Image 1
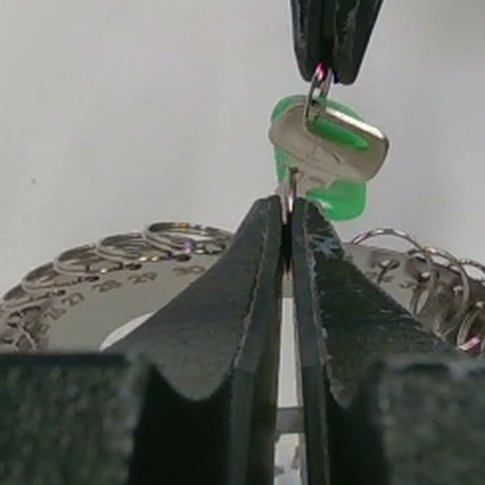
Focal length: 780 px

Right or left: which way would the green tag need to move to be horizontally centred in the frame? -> Left
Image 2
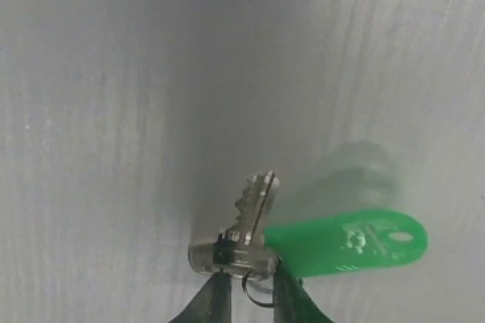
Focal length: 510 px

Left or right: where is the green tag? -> Right
